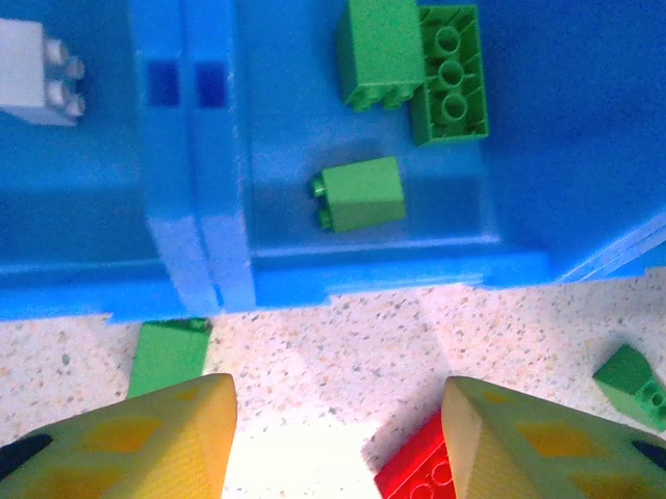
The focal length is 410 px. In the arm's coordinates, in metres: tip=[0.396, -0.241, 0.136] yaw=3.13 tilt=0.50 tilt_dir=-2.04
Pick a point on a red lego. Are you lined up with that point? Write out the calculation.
Red lego: at (417, 473)
Spot straight below the gripper: (285, 307)
Error right in the image ≈ 0.067 m
Error up in the image ≈ -0.087 m
Image right, in the arm's axes = (cos(yaw), sin(yaw)) = (cos(3.13), sin(3.13)) = (-1.000, 0.012)
Image up, in the arm's axes = (-sin(yaw), cos(yaw)) = (-0.012, -1.000)
Move = error right × image right + error up × image up = 0.067 × (-1.000, 0.012) + (-0.087) × (-0.012, -1.000) = (-0.066, 0.088) m
New position = tip + move = (0.396, -0.241) + (-0.066, 0.088) = (0.330, -0.153) m
Distance to move = √((-0.066)² + 0.088²) = 0.110 m
Lined up (within 0.02 m)? 0.110 ≥ 0.02, so no
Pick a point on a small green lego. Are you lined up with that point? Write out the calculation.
Small green lego: at (172, 347)
Spot straight below the gripper: (285, 307)
Error right in the image ≈ -0.055 m
Error up in the image ≈ -0.016 m
Image right, in the arm's axes = (cos(yaw), sin(yaw)) = (cos(3.13), sin(3.13)) = (-1.000, 0.012)
Image up, in the arm's axes = (-sin(yaw), cos(yaw)) = (-0.012, -1.000)
Move = error right × image right + error up × image up = -0.055 × (-1.000, 0.012) + (-0.016) × (-0.012, -1.000) = (0.055, 0.015) m
New position = tip + move = (0.396, -0.241) + (0.055, 0.015) = (0.451, -0.226) m
Distance to move = √(0.055² + 0.015²) = 0.057 m
Lined up (within 0.02 m)? 0.057 ≥ 0.02, so no
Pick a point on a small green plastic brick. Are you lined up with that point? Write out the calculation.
Small green plastic brick: at (628, 379)
Spot straight below the gripper: (285, 307)
Error right in the image ≈ 0.198 m
Error up in the image ≈ -0.047 m
Image right, in the arm's axes = (cos(yaw), sin(yaw)) = (cos(3.13), sin(3.13)) = (-1.000, 0.012)
Image up, in the arm's axes = (-sin(yaw), cos(yaw)) = (-0.012, -1.000)
Move = error right × image right + error up × image up = 0.198 × (-1.000, 0.012) + (-0.047) × (-0.012, -1.000) = (-0.197, 0.049) m
New position = tip + move = (0.396, -0.241) + (-0.197, 0.049) = (0.199, -0.192) m
Distance to move = √((-0.197)² + 0.049²) = 0.203 m
Lined up (within 0.02 m)? 0.203 ≥ 0.02, so no
